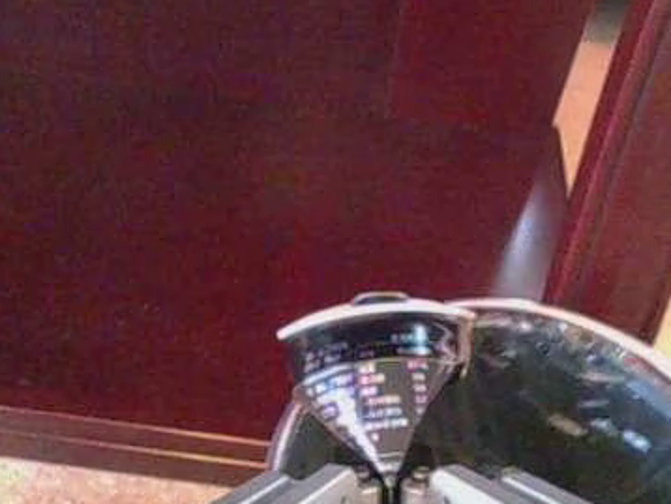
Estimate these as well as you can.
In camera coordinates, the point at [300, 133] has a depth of 0.81m.
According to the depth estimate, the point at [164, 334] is 0.60m from the camera.
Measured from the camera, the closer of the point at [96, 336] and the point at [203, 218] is the point at [96, 336].
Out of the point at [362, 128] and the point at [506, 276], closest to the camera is the point at [506, 276].
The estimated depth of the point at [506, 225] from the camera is 0.72m.
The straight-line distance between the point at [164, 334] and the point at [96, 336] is 0.05m.
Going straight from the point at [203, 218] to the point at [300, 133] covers 0.17m.
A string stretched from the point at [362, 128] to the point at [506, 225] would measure 0.20m.
